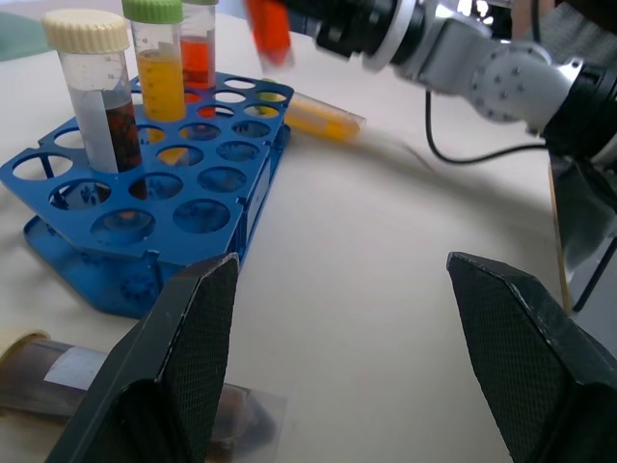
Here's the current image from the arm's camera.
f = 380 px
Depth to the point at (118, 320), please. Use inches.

That's 7.8 inches.

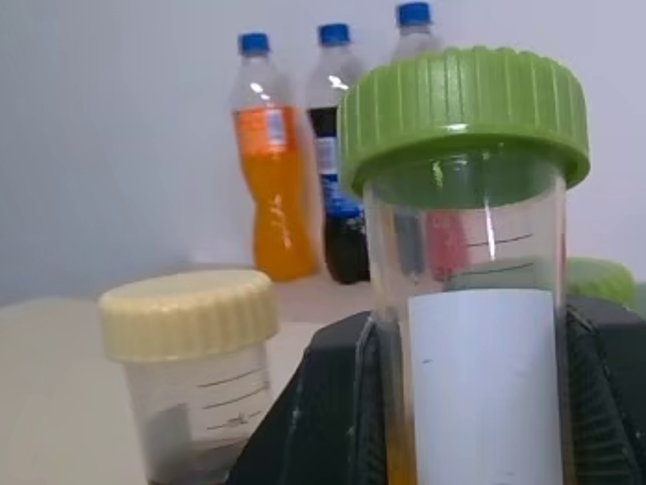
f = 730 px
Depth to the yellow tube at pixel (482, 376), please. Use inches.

That's 3.2 inches.

